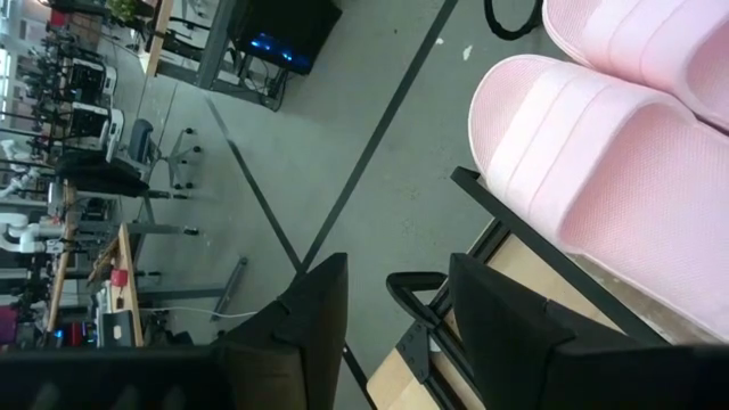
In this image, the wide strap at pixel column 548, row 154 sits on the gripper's right.
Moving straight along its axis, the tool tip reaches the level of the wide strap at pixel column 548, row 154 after 11 centimetres.
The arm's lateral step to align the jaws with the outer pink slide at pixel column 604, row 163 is 11 centimetres to the right.
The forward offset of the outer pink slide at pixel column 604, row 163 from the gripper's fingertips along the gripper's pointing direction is 9 centimetres.
